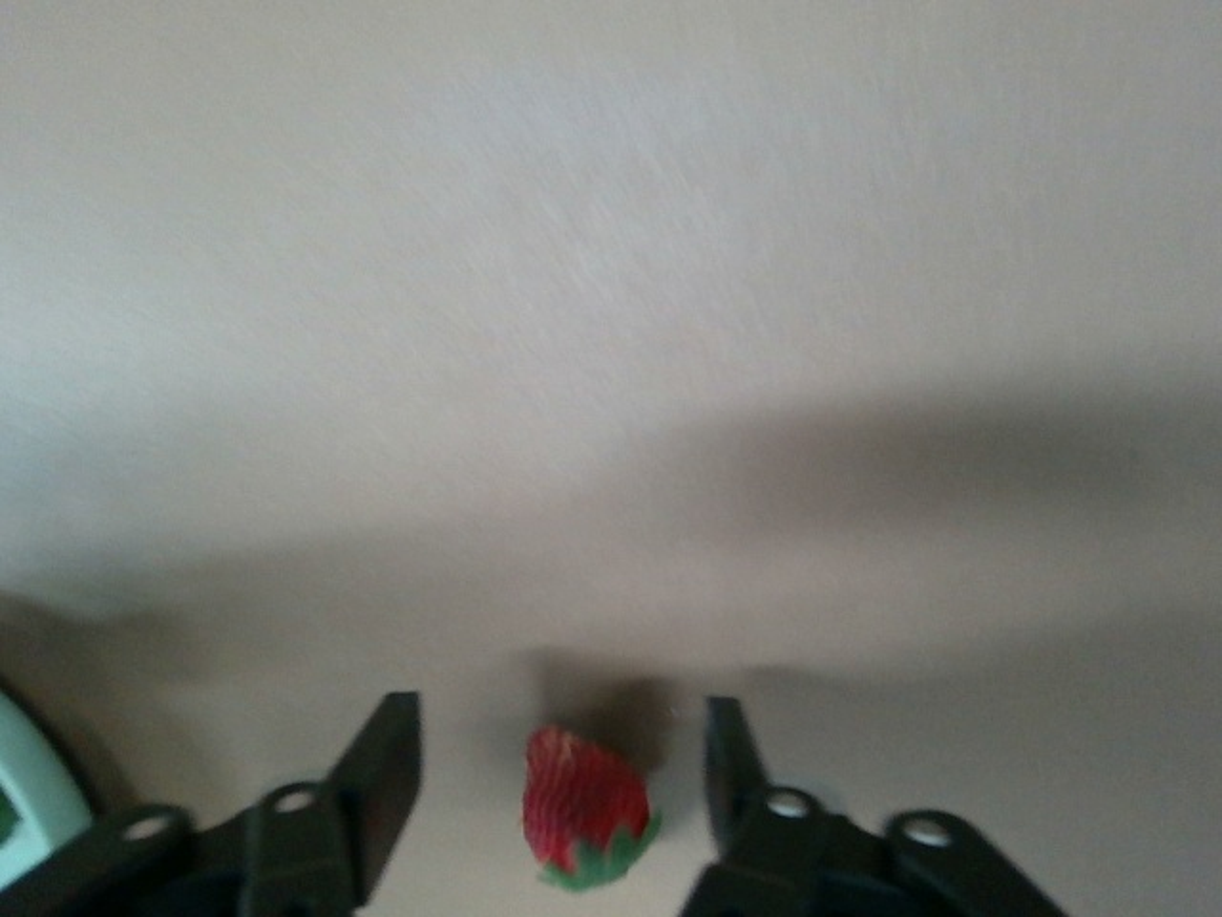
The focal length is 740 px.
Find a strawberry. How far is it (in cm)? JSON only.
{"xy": [587, 826], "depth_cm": 16.3}
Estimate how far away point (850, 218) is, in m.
0.151
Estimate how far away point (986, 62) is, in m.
0.140
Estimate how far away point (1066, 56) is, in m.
0.137
